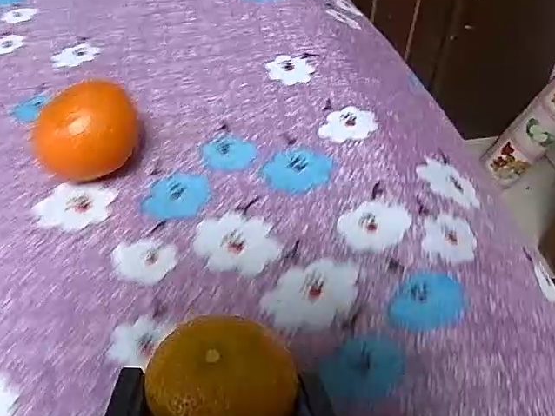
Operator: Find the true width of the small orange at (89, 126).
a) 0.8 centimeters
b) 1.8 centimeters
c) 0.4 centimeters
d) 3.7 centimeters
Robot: d
